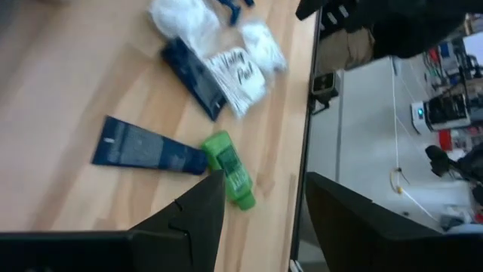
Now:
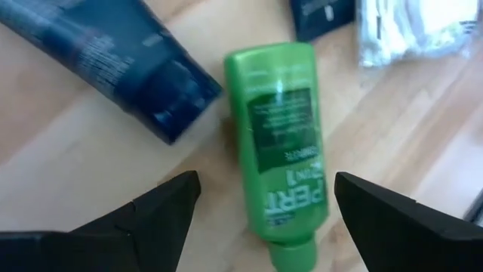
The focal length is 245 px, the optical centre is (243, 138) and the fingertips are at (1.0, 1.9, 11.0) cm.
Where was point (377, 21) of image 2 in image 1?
[235, 102]
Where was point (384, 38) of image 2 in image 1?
[239, 106]
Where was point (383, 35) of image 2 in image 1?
[238, 105]
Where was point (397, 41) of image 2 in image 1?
[244, 104]
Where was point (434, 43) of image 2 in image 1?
[256, 96]
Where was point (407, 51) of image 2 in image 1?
[248, 105]
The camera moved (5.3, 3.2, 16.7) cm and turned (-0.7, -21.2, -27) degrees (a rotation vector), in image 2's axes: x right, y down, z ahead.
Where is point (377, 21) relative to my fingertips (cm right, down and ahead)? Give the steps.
In image 1: (235, 102)
Lens distortion: small
Corrected for the turn = (235, 102) rotated by (0.7, 21.2, 27) degrees = (345, 119)
Parallax in y = 119 − 21 = 98 px
Pixels from centre = 119 − 138 = -19 px
Depth = (focal length × move down − pixels from centre × move ahead) ÷ parallax = (245 × 3.2 − (-19) × 16.7) ÷ 98 = (784 − (-317.3)) ÷ 98 = 1101.3 ÷ 98 = 11.2 cm
Right of the camera = (x − centre x) × depth ÷ focal length = (377 − 243) × 11.2 ÷ 245 = 6.1 cm
Down from the camera = (y − centre y) × depth ÷ focal length = (21 − 138) × 11.2 ÷ 245 = -5.3 cm
From the fingertips = (right, down, depth) − fingertips = (6.1, -5.3, 11.2) − (1.0, 1.9, 11.0) = (5.1, -7.2, 0.2) cm
Would the fingertips close on that exact spot? no
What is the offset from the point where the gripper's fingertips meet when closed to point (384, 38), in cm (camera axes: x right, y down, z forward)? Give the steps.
In image 1: (239, 106)
Lens distortion: small
Corrected for the turn = (239, 106) rotated by (0.7, 21.2, 27) degrees = (347, 125)
Parallax in y = 125 − 38 = 87 px
Pixels from centre = 125 − 138 = -13 px
Depth = (focal length × move down − pixels from centre × move ahead) ÷ parallax = (245 × 3.2 − (-13) × 16.7) ÷ 87 = (784 − (-217.1)) ÷ 87 = 1001.1 ÷ 87 = 11.5 cm
Right of the camera = (x − centre x) × depth ÷ focal length = (384 − 243) × 11.5 ÷ 245 = 6.6 cm
Down from the camera = (y − centre y) × depth ÷ focal length = (38 − 138) × 11.5 ÷ 245 = -4.7 cm
From the fingertips = (right, down, depth) − fingertips = (6.6, -4.7, 11.5) − (1.0, 1.9, 11.0) = (5.6, -6.6, 0.5) cm
Would the fingertips close on that exact spot? no
